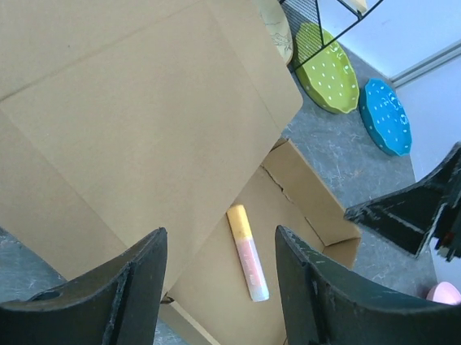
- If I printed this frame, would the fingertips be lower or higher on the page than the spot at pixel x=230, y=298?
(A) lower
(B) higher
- (B) higher
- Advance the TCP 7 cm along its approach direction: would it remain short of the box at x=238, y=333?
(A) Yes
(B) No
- (B) No
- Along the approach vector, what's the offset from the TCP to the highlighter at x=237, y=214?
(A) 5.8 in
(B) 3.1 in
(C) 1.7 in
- (A) 5.8 in
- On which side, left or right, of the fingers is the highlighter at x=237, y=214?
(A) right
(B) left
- (A) right
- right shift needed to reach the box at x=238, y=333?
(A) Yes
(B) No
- (A) Yes
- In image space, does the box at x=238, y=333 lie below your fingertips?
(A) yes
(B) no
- (A) yes
